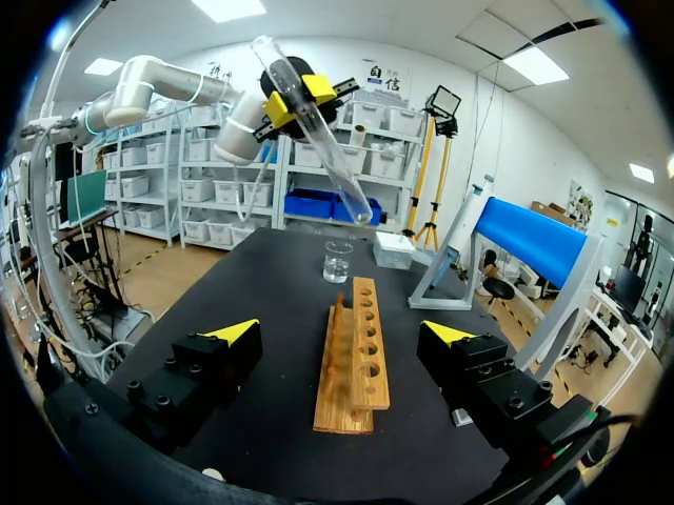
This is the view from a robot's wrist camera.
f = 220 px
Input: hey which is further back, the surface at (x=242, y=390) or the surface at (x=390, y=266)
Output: The surface at (x=390, y=266)
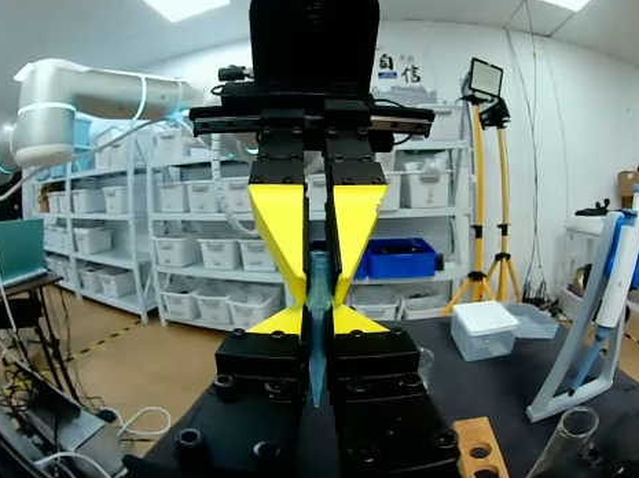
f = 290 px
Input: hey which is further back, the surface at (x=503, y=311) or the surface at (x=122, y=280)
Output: The surface at (x=122, y=280)
